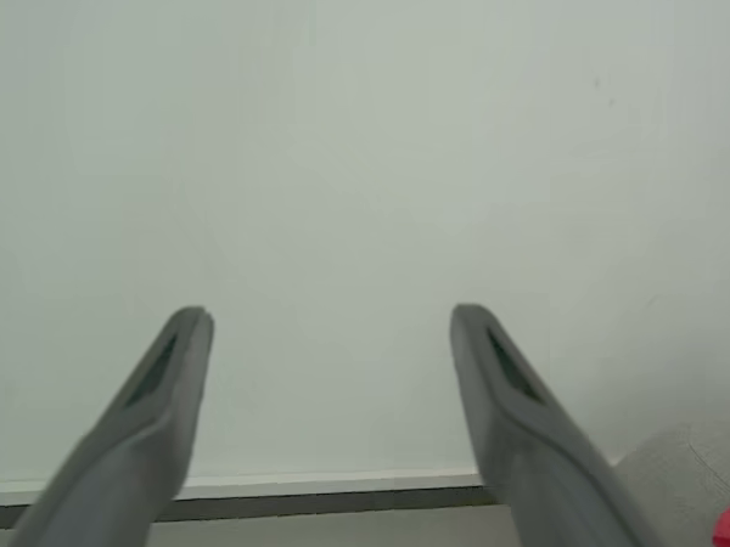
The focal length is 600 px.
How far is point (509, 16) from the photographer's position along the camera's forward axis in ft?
1.95

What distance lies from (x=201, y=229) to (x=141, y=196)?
0.218ft

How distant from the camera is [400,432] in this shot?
0.79m

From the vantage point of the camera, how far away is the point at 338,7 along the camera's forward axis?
0.54 metres

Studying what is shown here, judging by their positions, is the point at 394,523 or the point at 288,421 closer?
the point at 288,421

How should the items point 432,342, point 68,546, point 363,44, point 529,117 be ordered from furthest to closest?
point 432,342, point 529,117, point 363,44, point 68,546

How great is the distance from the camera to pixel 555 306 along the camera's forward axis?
0.78 metres

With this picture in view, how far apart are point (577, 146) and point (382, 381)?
0.36m

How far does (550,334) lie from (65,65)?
642 mm

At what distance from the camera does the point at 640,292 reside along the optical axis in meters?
0.81

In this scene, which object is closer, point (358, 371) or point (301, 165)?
point (301, 165)

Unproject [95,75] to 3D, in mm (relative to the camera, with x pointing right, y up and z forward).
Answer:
(-235, 174, 500)

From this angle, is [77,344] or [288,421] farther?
[288,421]

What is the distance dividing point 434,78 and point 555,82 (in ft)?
0.45

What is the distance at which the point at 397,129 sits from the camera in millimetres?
608

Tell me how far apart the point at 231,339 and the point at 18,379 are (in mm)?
228

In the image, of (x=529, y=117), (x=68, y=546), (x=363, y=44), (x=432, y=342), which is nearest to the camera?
(x=68, y=546)

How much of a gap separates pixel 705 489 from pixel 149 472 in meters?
0.60

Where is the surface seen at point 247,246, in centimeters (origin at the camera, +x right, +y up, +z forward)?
(-12.2, 2.9, 61.1)

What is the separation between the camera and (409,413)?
2.564ft

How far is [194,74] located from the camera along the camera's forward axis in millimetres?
525

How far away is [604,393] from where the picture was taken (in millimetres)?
878

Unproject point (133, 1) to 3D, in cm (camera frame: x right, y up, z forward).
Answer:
(-19.6, 23.1, 48.5)
